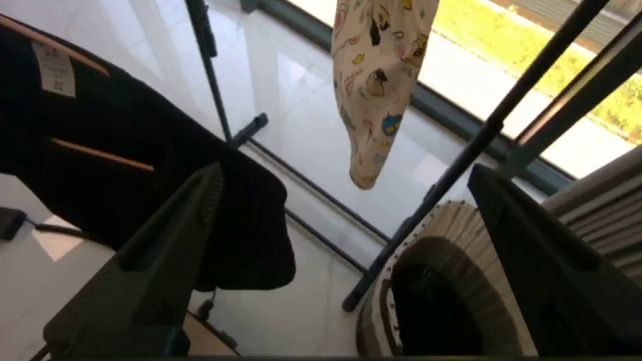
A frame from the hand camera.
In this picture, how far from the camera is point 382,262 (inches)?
About 44.0 in.

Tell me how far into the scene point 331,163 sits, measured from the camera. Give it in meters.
Roughly 1.331 m from the viewpoint.

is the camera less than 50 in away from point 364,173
yes

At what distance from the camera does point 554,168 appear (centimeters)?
Estimated at 129.9 cm.

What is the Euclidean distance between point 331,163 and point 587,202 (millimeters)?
The distance is about 883 mm.

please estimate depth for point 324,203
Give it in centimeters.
Depth: 125.2 cm.

